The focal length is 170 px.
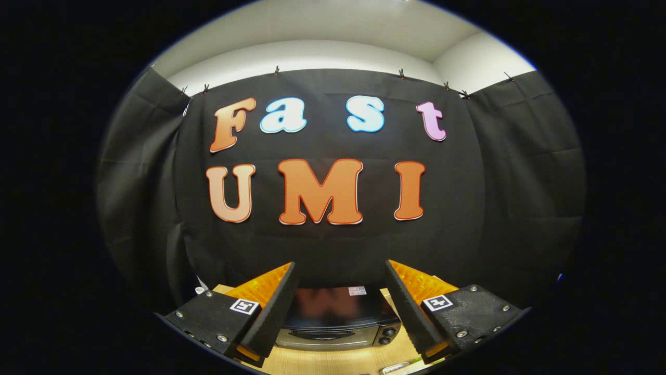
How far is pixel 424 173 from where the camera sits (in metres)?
0.72

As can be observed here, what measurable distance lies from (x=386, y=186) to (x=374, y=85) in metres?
0.67

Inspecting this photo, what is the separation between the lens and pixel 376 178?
69.6 cm

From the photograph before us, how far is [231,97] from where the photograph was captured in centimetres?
69.8

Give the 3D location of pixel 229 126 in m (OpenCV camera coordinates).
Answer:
(-0.556, -0.399, 0.683)

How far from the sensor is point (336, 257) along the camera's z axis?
0.67 m

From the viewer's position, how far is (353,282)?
0.67m

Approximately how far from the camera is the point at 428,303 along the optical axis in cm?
6.2

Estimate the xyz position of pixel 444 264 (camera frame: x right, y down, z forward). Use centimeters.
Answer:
(56.6, 42.7, 70.5)

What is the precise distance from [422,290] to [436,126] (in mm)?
977

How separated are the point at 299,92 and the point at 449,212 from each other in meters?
1.04

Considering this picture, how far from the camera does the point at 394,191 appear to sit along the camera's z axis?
2.296ft

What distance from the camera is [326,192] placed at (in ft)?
2.21

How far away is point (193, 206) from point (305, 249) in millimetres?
638

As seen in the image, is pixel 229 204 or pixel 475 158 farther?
pixel 475 158

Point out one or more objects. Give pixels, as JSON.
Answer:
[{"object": "desk", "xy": [333, 359]}, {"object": "oven", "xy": [338, 323]}]

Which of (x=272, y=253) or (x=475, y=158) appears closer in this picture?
(x=272, y=253)
